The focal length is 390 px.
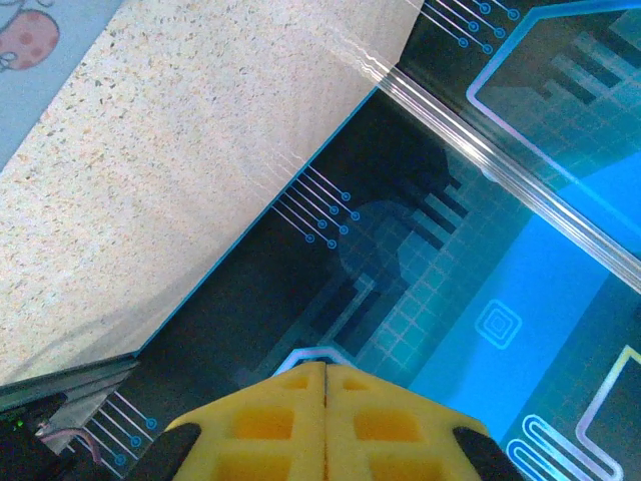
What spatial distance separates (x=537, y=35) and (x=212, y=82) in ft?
1.68

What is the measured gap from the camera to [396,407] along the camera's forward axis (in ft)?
0.23

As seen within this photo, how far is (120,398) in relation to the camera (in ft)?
2.19

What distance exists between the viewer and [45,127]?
188 millimetres

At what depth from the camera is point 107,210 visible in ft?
0.93

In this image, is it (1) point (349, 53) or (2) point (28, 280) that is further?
(1) point (349, 53)

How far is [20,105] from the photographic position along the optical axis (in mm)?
169

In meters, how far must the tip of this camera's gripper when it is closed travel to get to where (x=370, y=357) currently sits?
0.66

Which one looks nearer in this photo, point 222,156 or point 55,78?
point 55,78

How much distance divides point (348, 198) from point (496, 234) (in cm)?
30.9

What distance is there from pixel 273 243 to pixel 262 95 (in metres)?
0.41

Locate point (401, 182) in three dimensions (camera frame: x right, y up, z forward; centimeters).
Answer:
(16.4, 11.6, 79.4)

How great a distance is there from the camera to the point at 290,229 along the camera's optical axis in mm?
756

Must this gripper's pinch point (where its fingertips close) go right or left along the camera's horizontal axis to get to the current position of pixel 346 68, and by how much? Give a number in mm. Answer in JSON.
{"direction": "right", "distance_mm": 33}

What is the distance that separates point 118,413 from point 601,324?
917 millimetres

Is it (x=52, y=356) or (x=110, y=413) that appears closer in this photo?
(x=52, y=356)

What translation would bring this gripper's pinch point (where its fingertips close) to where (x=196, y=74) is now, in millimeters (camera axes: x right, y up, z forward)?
(-84, 145, 166)

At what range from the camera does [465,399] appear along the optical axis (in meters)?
0.72

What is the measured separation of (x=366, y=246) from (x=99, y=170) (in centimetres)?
56.9

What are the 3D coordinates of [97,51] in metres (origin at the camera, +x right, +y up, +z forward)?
(-0.106, 0.089, 0.183)

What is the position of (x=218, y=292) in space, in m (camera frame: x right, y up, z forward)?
(-0.188, -0.096, 0.720)

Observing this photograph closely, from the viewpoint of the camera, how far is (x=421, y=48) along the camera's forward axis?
71.9cm

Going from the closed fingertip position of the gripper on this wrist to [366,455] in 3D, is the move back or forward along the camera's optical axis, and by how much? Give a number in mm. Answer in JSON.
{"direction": "back", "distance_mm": 37}

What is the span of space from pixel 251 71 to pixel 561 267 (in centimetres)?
74.0

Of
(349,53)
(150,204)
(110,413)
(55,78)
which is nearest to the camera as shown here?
(55,78)

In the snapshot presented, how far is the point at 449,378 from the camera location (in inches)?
28.44

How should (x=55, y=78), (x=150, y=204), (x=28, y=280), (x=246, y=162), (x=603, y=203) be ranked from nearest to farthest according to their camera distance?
(x=55, y=78) < (x=28, y=280) < (x=150, y=204) < (x=246, y=162) < (x=603, y=203)
